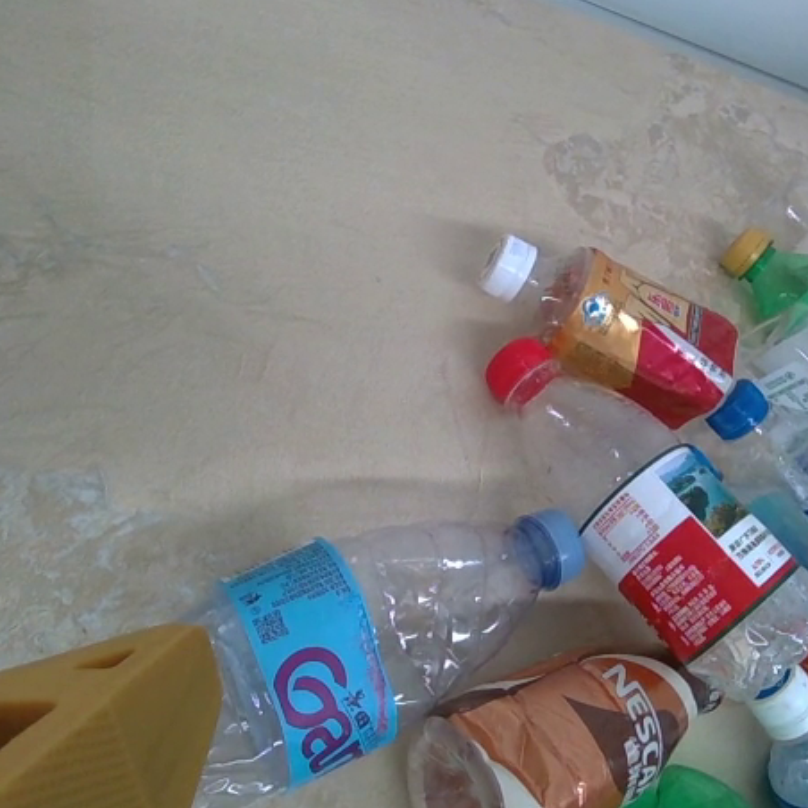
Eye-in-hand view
<question>Width of the light-blue label at pixel (301, 606) please.</question>
<answer>3.5 centimetres.</answer>
<question>Determine the length of the light-blue label at pixel (301, 606).</question>
<answer>6.8 centimetres.</answer>
<question>camera to the light-blue label at pixel (301, 606) distance pls</question>
<answer>21.8 centimetres.</answer>
